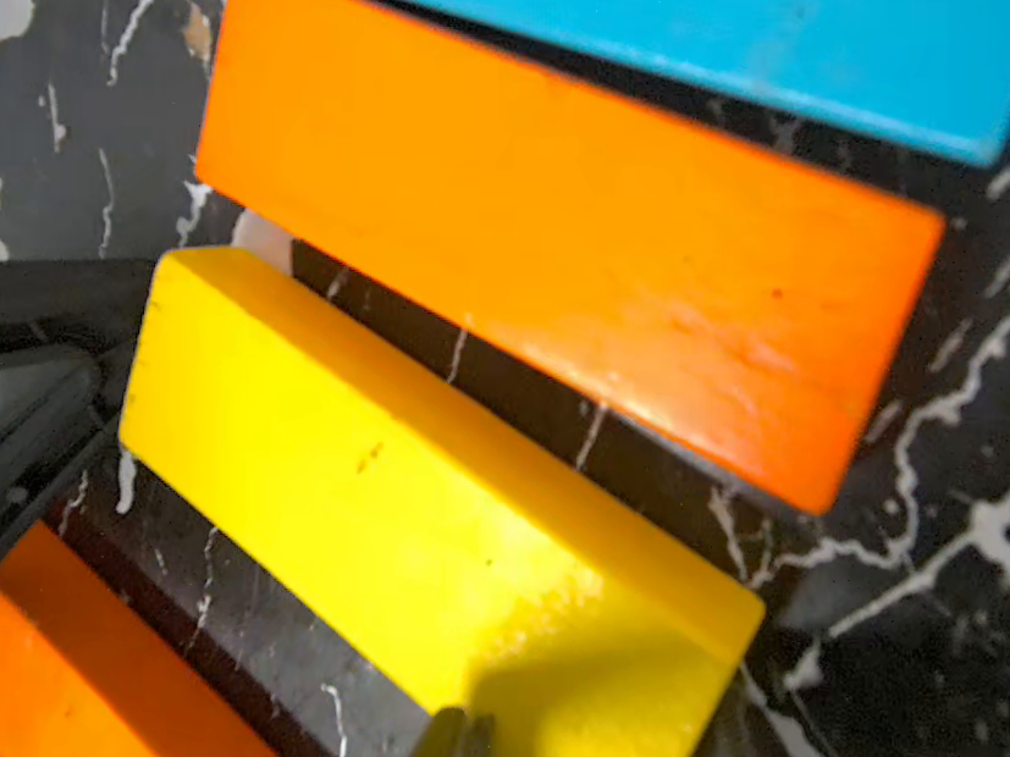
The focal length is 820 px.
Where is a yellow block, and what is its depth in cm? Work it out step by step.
Pixel: (525, 604)
Edge pixels: (346, 637), (496, 420)
Span in pixels = sqrt((496 - 346)^2 + (637 - 420)^2) = 264 px
True span ≈ 3.0 cm
Depth = focal length * true span / span in pixels = 820 * 3.0 / 264 = 9.3 cm
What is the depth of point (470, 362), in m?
0.11
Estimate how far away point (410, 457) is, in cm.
9.2
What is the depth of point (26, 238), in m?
0.15
